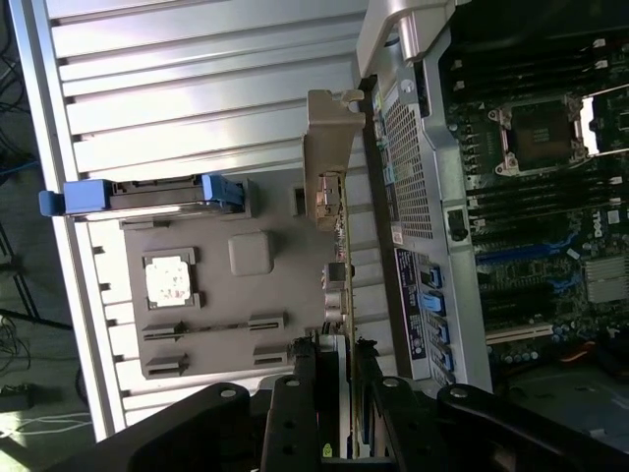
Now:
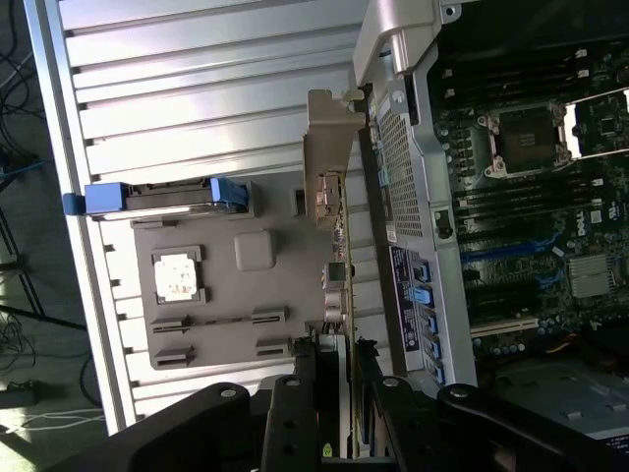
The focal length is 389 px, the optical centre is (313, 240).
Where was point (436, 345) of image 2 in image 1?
[448, 357]
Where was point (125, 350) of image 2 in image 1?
[115, 358]
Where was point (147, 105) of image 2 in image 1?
[138, 99]
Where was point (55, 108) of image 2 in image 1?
[40, 102]
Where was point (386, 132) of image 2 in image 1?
[392, 126]
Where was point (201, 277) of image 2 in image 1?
[195, 281]
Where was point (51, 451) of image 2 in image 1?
[47, 455]
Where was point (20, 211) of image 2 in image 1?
[14, 211]
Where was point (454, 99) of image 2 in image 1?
[464, 92]
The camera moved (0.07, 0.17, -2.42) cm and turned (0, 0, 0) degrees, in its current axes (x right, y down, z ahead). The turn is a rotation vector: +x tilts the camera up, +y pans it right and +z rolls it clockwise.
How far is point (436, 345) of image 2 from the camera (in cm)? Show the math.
Match in image 1: (448, 357)
Lens distortion: small
Without the rotation = (448, 357) rotated by (0, 0, 0) degrees = (448, 357)
Shift in x = 448 - 436 = 12 px
Pixels from centre = 448 - 313 = 135 px
Depth = (focal length * move right - pixels from centre * move ahead) / shift = (389 * 0.07 - 135 * (-2.42)) / 12 = (27.23 - (-326.7)) / 12 = 353.93 / 12 = 29.5 cm
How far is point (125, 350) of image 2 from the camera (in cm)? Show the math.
Match in image 1: (115, 358)
Lens distortion: small
Without the rotation = (115, 358) rotated by (0, 0, 0) degrees = (115, 358)
Shift in x = 115 - 125 = -10 px
Pixels from centre = 115 - 313 = -198 px
Depth = (focal length * move right - pixels from centre * move ahead) / shift = (389 * 0.07 - (-198) * (-2.42)) / (-10) = (27.23 - 479.16) / (-10) = -451.93 / (-10) = 45.2 cm
